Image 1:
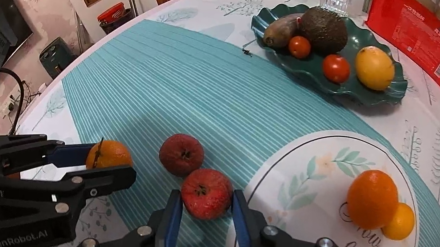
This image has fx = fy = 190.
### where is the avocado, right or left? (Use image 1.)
right

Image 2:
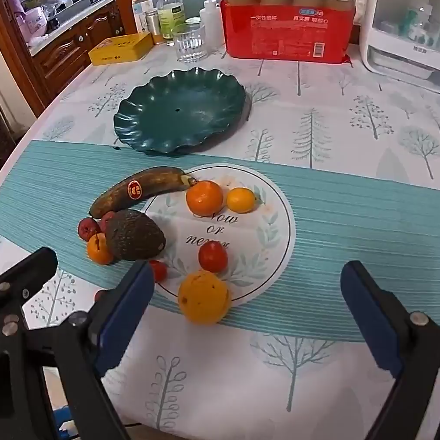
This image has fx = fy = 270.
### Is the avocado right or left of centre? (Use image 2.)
left

